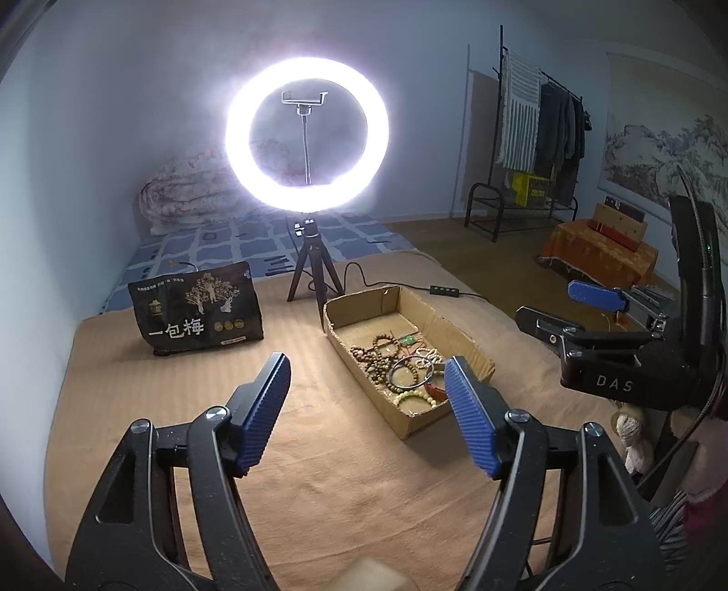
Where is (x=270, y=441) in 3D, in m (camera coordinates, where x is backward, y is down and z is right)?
(-0.311, 0.203, -0.124)

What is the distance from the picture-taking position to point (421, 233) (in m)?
1.93

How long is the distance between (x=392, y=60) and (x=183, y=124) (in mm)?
1356

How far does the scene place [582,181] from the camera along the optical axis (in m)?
2.18

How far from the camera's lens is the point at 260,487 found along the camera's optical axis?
25.2 centimetres

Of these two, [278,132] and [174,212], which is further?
[278,132]

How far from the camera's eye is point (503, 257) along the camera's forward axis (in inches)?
64.76

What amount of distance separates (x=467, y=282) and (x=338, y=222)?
0.72 meters

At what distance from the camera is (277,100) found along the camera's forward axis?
346 mm

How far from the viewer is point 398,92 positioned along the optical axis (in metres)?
1.55

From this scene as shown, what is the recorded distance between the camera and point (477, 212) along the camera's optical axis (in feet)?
7.67

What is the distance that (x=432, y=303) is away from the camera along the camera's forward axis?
60.1cm

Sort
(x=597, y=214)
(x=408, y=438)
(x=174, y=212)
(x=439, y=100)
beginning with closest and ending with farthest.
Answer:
1. (x=408, y=438)
2. (x=174, y=212)
3. (x=597, y=214)
4. (x=439, y=100)

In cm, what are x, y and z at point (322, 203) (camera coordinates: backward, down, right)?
(-45.4, -14.0, -7.1)

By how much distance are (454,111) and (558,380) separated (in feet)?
6.85

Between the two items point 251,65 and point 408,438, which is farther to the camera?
point 251,65

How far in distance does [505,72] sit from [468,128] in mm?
617

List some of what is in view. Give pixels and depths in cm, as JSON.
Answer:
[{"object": "cardboard box", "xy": [455, 330], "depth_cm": 43.6}]
